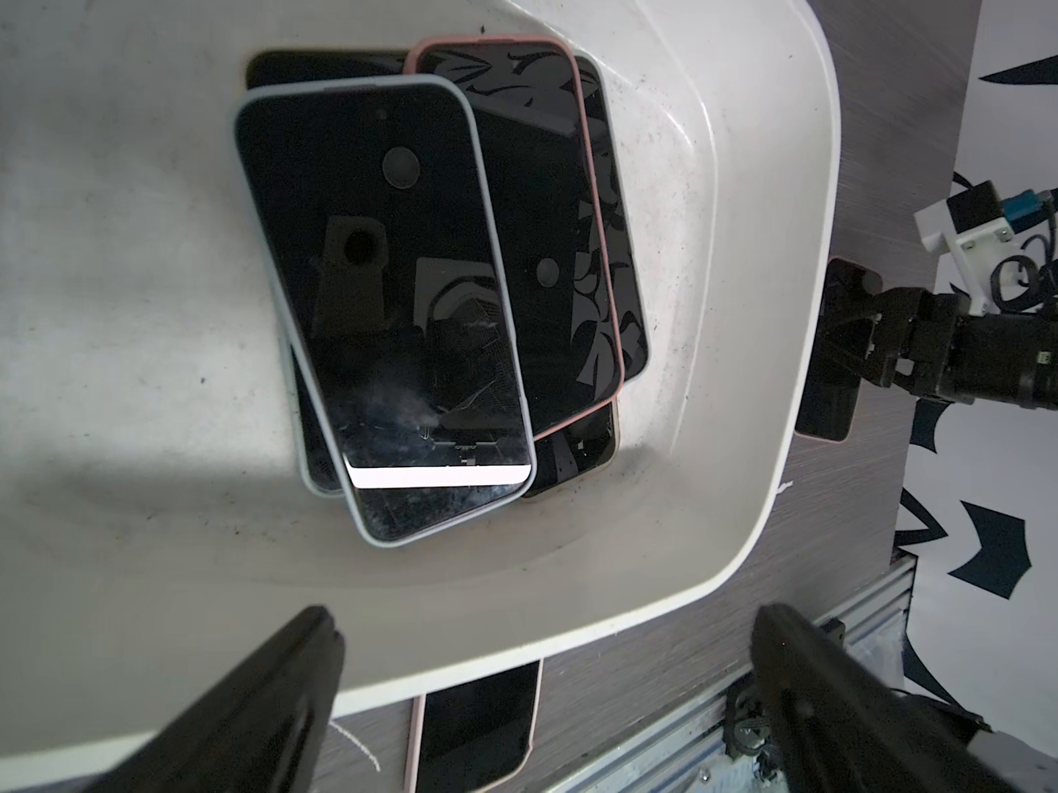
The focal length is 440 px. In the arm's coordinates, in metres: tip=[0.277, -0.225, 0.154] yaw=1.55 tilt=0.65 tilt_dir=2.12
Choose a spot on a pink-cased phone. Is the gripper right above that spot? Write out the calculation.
Pink-cased phone: pixel (427, 45)
Going straight down, the gripper lands at: (410, 500)
Error right in the image ≈ 0.014 m
Error up in the image ≈ 0.153 m
Image right, in the arm's axes = (cos(yaw), sin(yaw)) = (cos(1.55), sin(1.55)) = (0.021, 1.000)
Image up, in the arm's axes = (-sin(yaw), cos(yaw)) = (-1.000, 0.021)
Move = error right × image right + error up × image up = 0.014 × (0.021, 1.000) + 0.153 × (-1.000, 0.021) = (-0.153, 0.017) m
Goal = tip + move = (0.277, -0.225) + (-0.153, 0.017) = (0.124, -0.208) m
Length of the move = √((-0.153)² + 0.017²) = 0.154 m
Lined up (within 0.02 m)? 0.154 ≥ 0.02, so no
